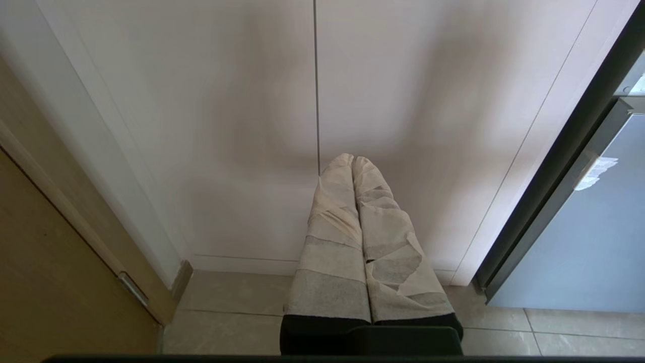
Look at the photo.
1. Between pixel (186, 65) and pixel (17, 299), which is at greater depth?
Pixel (186, 65), by depth.
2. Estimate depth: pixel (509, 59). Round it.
That's 24 in.
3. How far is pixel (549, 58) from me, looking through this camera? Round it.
24 in from the camera.
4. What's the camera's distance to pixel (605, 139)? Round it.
Pixel (605, 139) sits about 25 in away.
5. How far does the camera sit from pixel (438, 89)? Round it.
26 in from the camera.
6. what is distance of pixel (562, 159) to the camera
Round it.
Approximately 29 in.
